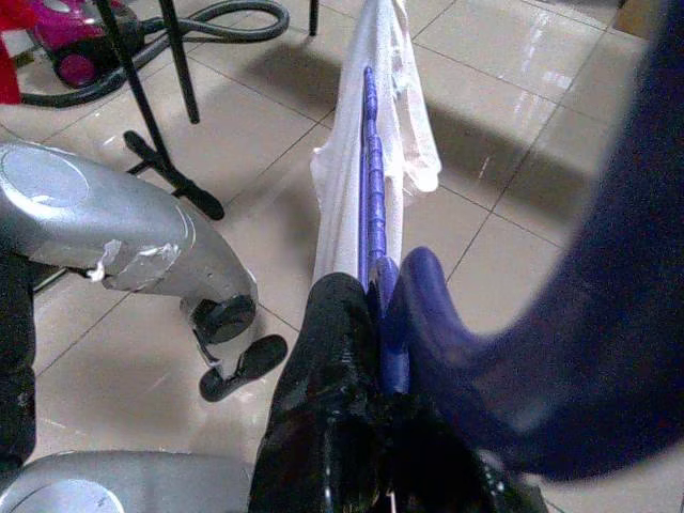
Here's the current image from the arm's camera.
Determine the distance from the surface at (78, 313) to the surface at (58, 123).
Approx. 26.0 inches.
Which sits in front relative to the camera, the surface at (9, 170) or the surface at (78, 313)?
The surface at (9, 170).
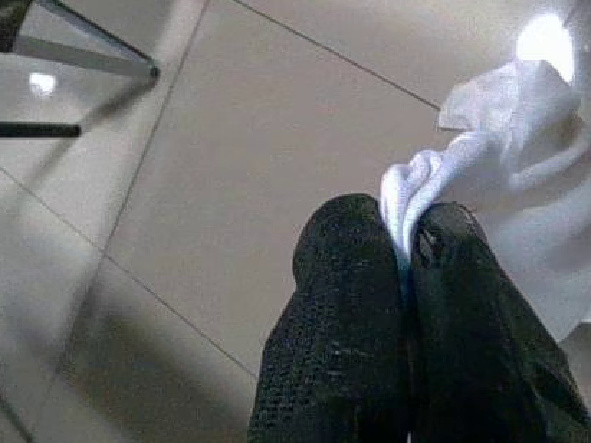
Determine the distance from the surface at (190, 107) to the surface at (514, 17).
Approx. 21.6 inches.
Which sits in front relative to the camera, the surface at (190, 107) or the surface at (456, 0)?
The surface at (456, 0).
